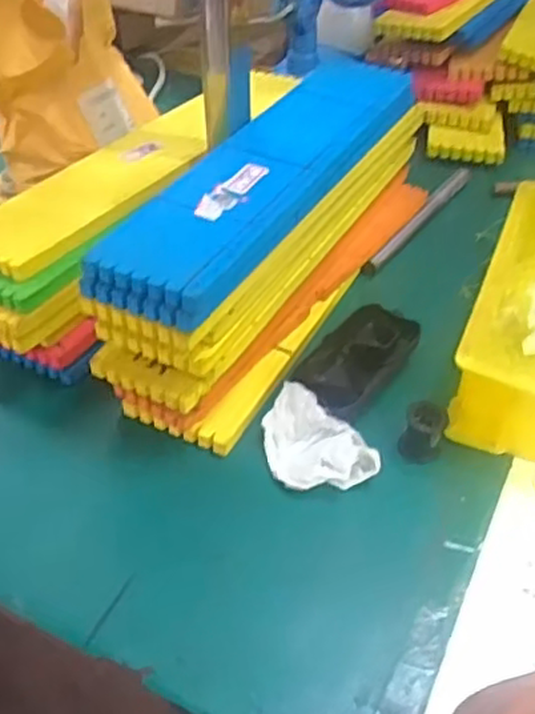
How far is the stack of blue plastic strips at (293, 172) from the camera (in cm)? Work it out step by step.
Opposite edges: (124, 308), (368, 64)
Real span ≈ 24.8 cm
Apparent span = sqrt((368 - 124)^2 + (308 - 64)^2) = 345 px
Focal length ≈ 740 px
Depth = focal length * real span / apparent span = 740 * 24.8 / 345 = 53.2 cm
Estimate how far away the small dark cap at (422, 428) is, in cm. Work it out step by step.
Opposite edges: (432, 400), (412, 462)
Real span ≈ 4.1 cm
Apparent span = sqrt((432 - 412)^2 + (462 - 400)^2) = 65 px
Depth = focal length * real span / apparent span = 740 * 4.1 / 65 = 46.7 cm
